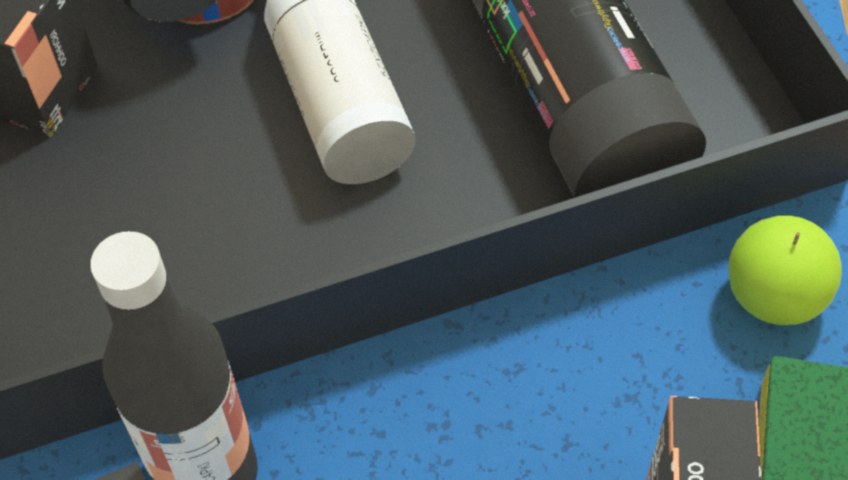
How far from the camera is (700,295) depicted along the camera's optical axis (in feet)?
2.821

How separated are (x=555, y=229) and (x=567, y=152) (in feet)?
0.176

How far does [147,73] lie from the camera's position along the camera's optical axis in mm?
961

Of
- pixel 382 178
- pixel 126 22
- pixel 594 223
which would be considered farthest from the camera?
pixel 126 22

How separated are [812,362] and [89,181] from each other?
470mm

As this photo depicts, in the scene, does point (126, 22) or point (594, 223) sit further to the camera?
point (126, 22)

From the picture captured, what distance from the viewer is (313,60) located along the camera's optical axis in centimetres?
88.9

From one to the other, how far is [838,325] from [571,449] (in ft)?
0.607

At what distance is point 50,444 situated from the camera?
815mm

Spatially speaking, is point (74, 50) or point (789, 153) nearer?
point (789, 153)

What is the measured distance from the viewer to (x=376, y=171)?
90.1 cm

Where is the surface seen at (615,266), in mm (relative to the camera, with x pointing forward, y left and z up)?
(873, -120, -17)

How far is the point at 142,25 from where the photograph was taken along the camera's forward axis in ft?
3.231

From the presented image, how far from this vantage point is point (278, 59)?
3.167ft

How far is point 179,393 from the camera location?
0.667m

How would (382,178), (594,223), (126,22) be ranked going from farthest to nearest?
(126,22)
(382,178)
(594,223)

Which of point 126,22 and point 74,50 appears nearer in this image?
point 74,50

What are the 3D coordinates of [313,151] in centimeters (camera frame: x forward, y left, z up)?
(92.2, 7.3, 5.9)

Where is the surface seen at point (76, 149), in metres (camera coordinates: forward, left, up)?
(0.927, 0.232, 0.060)

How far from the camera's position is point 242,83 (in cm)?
95.5

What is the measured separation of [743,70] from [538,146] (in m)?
0.156

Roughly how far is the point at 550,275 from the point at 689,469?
260 mm

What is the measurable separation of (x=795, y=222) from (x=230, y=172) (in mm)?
361
